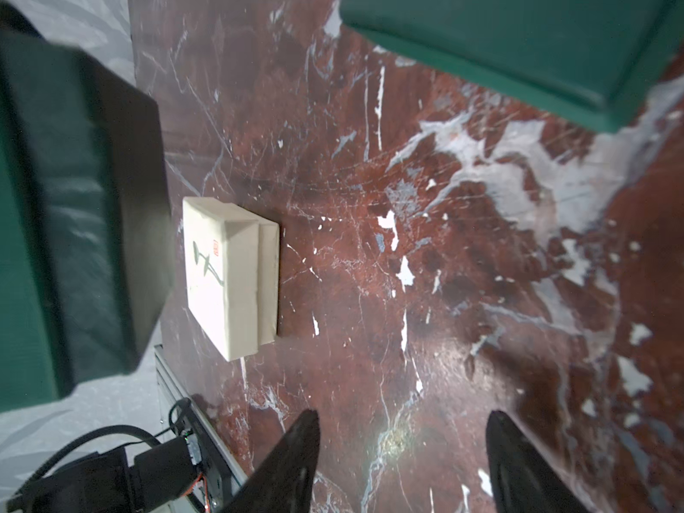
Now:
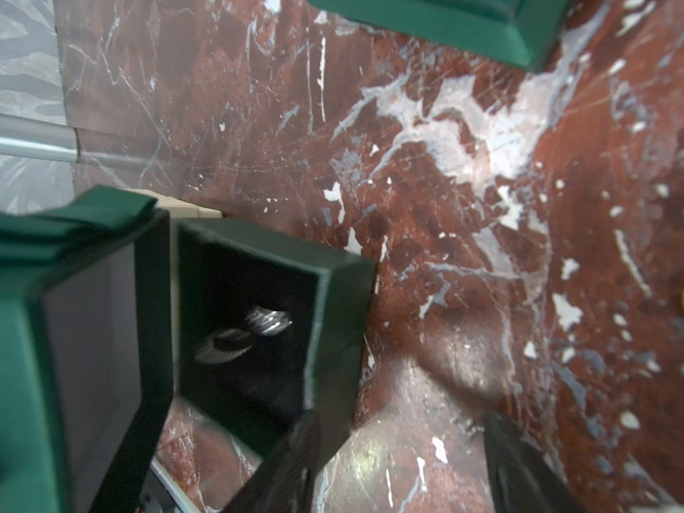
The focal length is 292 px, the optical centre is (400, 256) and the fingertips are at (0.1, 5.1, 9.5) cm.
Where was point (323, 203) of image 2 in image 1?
[376, 229]
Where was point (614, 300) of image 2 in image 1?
out of view
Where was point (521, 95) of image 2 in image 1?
[596, 148]
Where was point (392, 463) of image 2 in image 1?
[436, 484]
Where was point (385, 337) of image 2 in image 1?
[434, 366]
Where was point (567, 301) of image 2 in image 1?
[635, 366]
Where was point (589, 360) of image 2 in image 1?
[656, 431]
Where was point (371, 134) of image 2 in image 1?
[428, 168]
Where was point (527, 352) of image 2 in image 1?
[585, 409]
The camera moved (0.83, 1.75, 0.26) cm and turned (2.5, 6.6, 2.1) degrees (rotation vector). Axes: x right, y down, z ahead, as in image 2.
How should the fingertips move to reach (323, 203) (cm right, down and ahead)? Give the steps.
Match in image 1: (376, 229)
Lens distortion: small
With the camera's turn undone = (376, 229) rotated by (-2.5, -6.6, -2.1) degrees = (341, 243)
Parallax in y = 243 - 203 = 40 px
Pixels from centre = 243 - 256 = -13 px
Depth = (focal length · move down - pixels from centre · move ahead) / parallax = (292 · 1.75 - (-13) · 0.26) / 40 = (511 - (-3.38)) / 40 = 514.38 / 40 = 12.9 cm
Right of the camera = (x - centre x) · depth / focal length = (323 - 400) · 12.9 / 292 = -3.4 cm
Down from the camera = (y - centre y) · depth / focal length = (203 - 256) · 12.9 / 292 = -2.3 cm
Offset = (right, down, depth) - fingertips = (-3.4, -2.3, 12.9) - (0.1, 5.1, 9.5) = (-3.5, -7.4, 3.4) cm
Between the fingers? no
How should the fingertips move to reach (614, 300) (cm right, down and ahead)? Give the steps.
Match in image 1: out of view, so can't triangulate
Depth by eye ≈ 7.6 cm
Right of the camera = (x - centre x) · depth / focal length = (614 - 400) · 7.6 / 292 = 5.6 cm
Down from the camera = (y - centre y) · depth / focal length = (300 - 256) · 7.6 / 292 = 1.1 cm
Offset = (right, down, depth) - fingertips = (5.6, 1.1, 7.6) - (0.1, 5.1, 9.5) = (5.5, -4.0, -1.9) cm
Between the fingers? no
